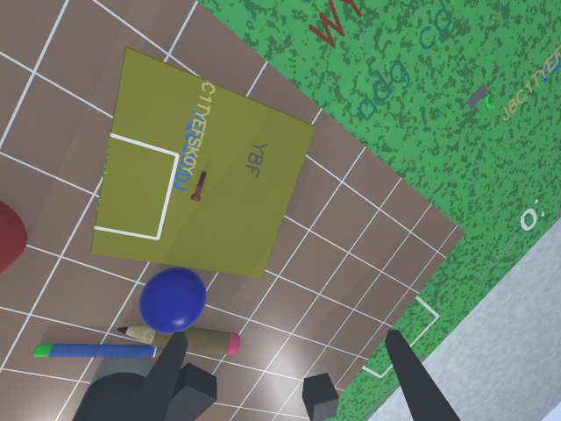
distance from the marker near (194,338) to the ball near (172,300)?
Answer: 5.7 cm.
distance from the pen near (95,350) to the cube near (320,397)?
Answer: 19.1 cm.
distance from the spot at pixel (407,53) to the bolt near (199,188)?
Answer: 17.0 cm.
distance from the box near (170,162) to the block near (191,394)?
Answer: 17.5 cm.
